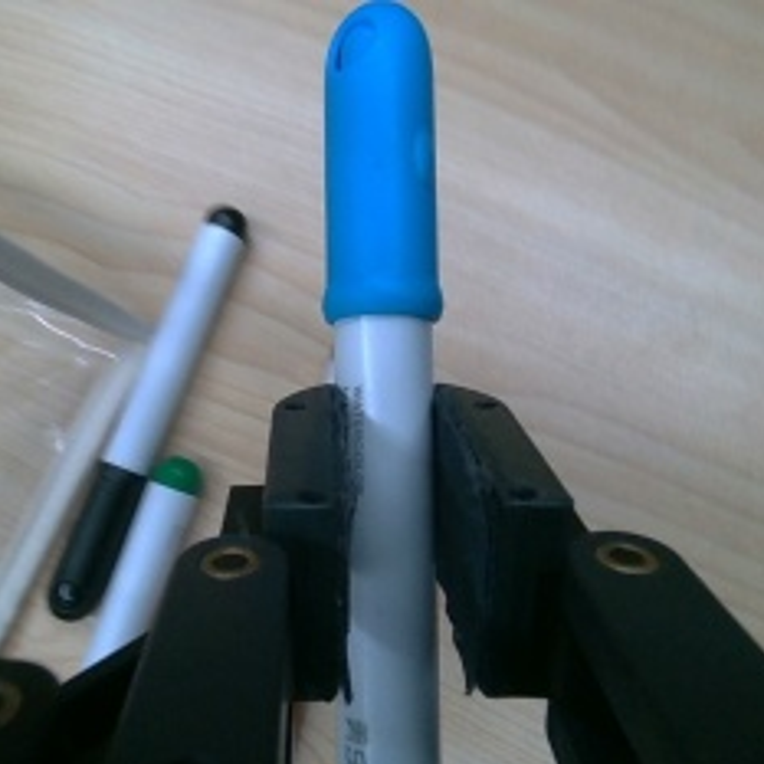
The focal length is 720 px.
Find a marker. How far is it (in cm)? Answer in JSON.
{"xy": [221, 244], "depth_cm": 22.6}
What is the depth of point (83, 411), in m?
0.227
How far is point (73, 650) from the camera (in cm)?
21.5
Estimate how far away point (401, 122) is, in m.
0.104
